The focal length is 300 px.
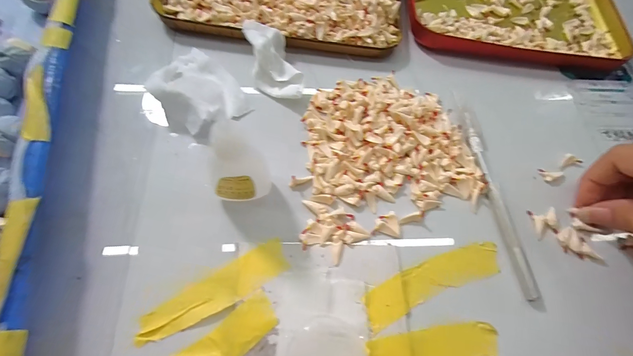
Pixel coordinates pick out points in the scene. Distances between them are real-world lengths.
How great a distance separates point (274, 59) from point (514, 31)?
0.221 metres

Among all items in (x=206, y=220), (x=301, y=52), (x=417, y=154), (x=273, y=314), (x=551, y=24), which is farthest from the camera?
(x=551, y=24)

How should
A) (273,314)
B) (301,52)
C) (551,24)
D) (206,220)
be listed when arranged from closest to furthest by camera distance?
(273,314)
(206,220)
(301,52)
(551,24)

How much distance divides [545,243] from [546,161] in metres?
0.065

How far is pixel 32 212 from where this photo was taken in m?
0.143

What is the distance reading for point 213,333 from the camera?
15.3 cm

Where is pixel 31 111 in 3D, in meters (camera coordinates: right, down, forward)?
(-0.156, -0.036, 0.163)

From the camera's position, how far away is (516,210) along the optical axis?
19.9 centimetres

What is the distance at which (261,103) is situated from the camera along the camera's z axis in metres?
0.216

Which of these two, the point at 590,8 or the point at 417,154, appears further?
the point at 590,8

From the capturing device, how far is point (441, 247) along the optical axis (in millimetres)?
186

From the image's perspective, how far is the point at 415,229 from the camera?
18.8 centimetres

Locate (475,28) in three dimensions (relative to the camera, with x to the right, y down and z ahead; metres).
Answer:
(0.142, -0.133, 0.264)

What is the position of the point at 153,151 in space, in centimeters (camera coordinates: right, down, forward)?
(-10.7, -1.7, 19.6)

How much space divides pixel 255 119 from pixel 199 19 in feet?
0.316

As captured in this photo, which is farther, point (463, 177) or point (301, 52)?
point (301, 52)

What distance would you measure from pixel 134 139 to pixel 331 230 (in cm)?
14.4

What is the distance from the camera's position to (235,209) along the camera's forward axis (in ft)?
0.605

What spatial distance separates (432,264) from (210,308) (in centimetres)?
13.0

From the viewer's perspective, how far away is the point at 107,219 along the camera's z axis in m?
0.172

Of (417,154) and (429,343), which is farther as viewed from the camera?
(417,154)

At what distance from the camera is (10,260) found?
13.1 centimetres
